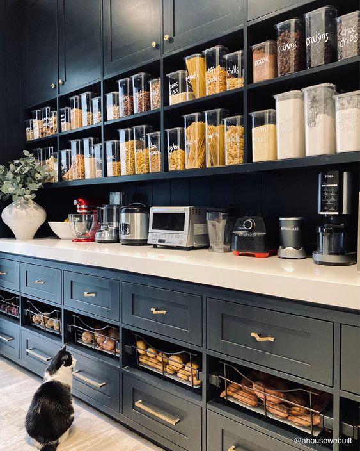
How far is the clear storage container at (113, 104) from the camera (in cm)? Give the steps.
Endpoints: (111, 92), (113, 119)
Physical size ≈ 17.1 cm
Size in the image = √((113 - 111)² + (119 - 92)²) = 27 px
Focal length ≈ 360 px
Distance = focal length × physical size / size in the image = 360 × 17.1 / 27 = 228.0 cm
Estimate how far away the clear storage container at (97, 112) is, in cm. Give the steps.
Endpoints: (96, 96), (97, 123)
Physical size ≈ 17.6 cm
Size in the image = √((97 - 96)² + (123 - 96)²) = 27 px
Distance = focal length × physical size / size in the image = 360 × 17.6 / 27 = 234.7 cm
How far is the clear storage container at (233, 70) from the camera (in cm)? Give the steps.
Endpoints: (234, 51), (235, 89)
Physical size ≈ 17.5 cm
Size in the image = √((235 - 234)² + (89 - 51)²) = 38 px
Distance = focal length × physical size / size in the image = 360 × 17.5 / 38 = 165.8 cm
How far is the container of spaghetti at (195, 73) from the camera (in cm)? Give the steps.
Endpoints: (193, 54), (201, 97)
Physical size ≈ 22.2 cm
Size in the image = √((201 - 193)² + (97 - 54)²) = 44 px
Distance = focal length × physical size / size in the image = 360 × 22.2 / 44 = 181.6 cm
